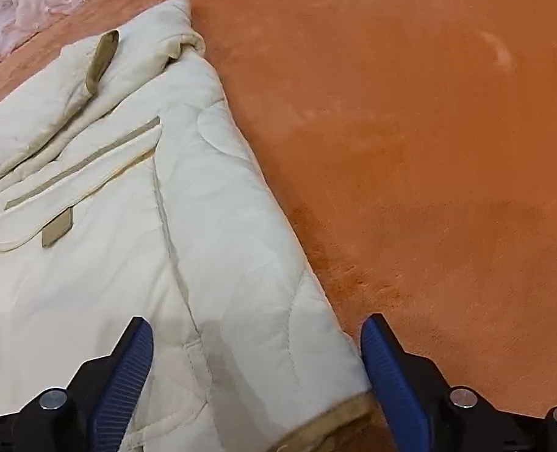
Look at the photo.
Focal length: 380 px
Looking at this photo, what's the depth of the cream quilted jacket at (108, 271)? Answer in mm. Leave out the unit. 161
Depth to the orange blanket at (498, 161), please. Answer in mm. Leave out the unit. 161
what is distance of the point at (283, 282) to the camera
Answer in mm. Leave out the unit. 129
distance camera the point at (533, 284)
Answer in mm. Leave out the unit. 124
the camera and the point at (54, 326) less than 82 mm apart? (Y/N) N.
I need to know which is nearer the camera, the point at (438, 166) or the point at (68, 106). point at (438, 166)
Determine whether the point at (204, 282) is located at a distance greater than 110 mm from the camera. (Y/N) Y.
